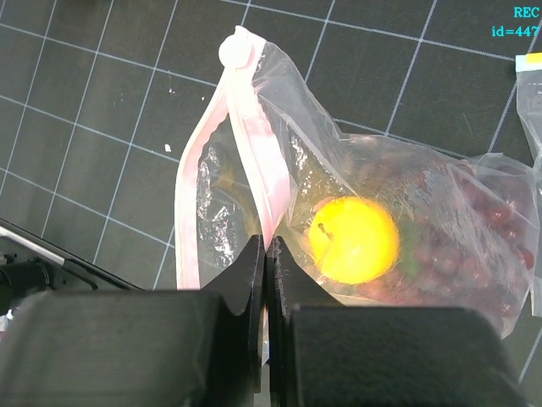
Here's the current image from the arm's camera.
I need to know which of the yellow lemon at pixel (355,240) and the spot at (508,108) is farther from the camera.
The spot at (508,108).
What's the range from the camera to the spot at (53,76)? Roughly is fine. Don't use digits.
Fifty centimetres.
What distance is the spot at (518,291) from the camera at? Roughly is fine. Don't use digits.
Thirty-three centimetres.
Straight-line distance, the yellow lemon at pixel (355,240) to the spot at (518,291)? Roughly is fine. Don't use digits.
Nineteen centimetres.
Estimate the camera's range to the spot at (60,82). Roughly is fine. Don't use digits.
Forty-nine centimetres.
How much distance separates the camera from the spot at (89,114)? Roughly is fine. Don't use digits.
Forty-eight centimetres.
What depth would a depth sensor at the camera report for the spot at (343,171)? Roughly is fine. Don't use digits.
Thirty-seven centimetres.
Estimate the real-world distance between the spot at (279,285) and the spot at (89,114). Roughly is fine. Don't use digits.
Fifty centimetres.
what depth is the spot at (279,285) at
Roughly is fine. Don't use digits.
Nine centimetres.
